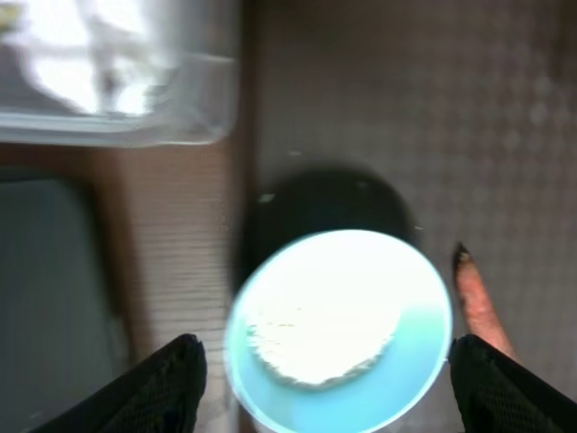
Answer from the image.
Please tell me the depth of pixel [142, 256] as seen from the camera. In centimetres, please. I'd say 23.1 centimetres.
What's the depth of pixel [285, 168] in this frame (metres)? About 0.228 metres.
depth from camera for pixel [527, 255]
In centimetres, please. Roughly 25.8 centimetres.
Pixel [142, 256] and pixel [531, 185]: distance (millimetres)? I get 251 millimetres.
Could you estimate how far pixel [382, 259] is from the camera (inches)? 9.0 inches.
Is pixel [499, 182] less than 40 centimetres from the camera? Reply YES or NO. YES.
